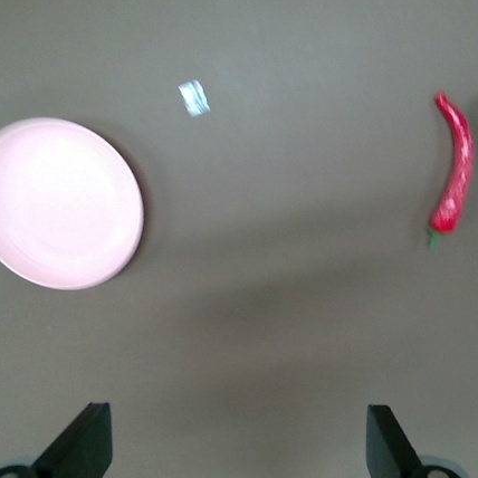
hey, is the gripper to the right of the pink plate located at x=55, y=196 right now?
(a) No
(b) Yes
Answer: b
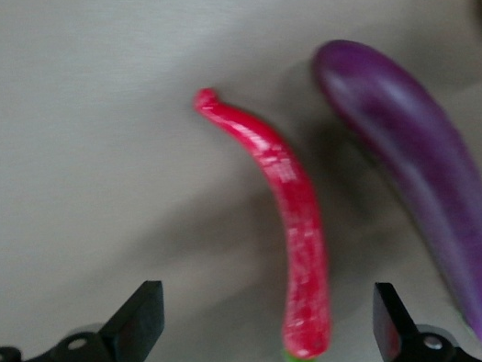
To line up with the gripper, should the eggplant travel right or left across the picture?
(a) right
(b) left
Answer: b
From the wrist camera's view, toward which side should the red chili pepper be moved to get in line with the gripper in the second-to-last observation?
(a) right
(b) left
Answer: b
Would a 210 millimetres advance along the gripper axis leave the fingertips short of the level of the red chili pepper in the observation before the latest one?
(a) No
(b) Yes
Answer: b
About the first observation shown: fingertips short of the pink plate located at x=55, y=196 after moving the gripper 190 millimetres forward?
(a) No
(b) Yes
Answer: b
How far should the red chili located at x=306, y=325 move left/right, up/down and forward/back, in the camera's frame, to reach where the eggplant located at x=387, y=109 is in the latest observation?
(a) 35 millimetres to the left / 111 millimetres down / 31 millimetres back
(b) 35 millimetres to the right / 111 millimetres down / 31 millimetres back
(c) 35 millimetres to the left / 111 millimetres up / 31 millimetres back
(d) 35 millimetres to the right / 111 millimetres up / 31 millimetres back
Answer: d
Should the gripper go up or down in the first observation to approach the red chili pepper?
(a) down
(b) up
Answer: b
